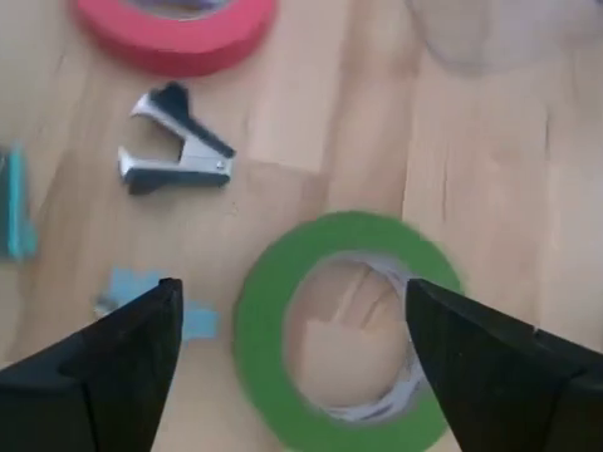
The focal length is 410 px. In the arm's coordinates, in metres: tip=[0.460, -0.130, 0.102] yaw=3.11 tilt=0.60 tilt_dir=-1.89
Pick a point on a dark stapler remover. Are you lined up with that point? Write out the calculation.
Dark stapler remover: pixel (191, 123)
Spot straight below the gripper: (252, 310)
Gap right in the image ≈ -0.031 m
Gap up in the image ≈ 0.088 m
Image right, in the arm's axes = (cos(yaw), sin(yaw)) = (cos(3.11), sin(3.11)) = (-1.000, 0.032)
Image up, in the arm's axes = (-sin(yaw), cos(yaw)) = (-0.032, -1.000)
Move = gap right × image right + gap up × image up = -0.031 × (-1.000, 0.032) + 0.088 × (-0.032, -1.000) = (0.028, -0.089) m
New position = tip + move = (0.460, -0.130) + (0.028, -0.089) = (0.488, -0.219) m
Length of the move = √(0.028² + (-0.089)²) = 0.093 m
Lined up (within 0.02 m)? 0.093 ≥ 0.02, so no
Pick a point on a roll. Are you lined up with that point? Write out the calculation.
Roll: pixel (341, 329)
Spot straight below the gripper: (252, 310)
Gap right in the image ≈ 0.051 m
Gap up in the image ≈ -0.009 m
Image right, in the arm's axes = (cos(yaw), sin(yaw)) = (cos(3.11), sin(3.11)) = (-1.000, 0.032)
Image up, in the arm's axes = (-sin(yaw), cos(yaw)) = (-0.032, -1.000)
Move = gap right × image right + gap up × image up = 0.051 × (-1.000, 0.032) + (-0.009) × (-0.032, -1.000) = (-0.051, 0.011) m
New position = tip + move = (0.460, -0.130) + (-0.051, 0.011) = (0.409, -0.119) m
Length of the move = √((-0.051)² + 0.011²) = 0.052 m
Lined up (within 0.02 m)? 0.052 ≥ 0.02, so no
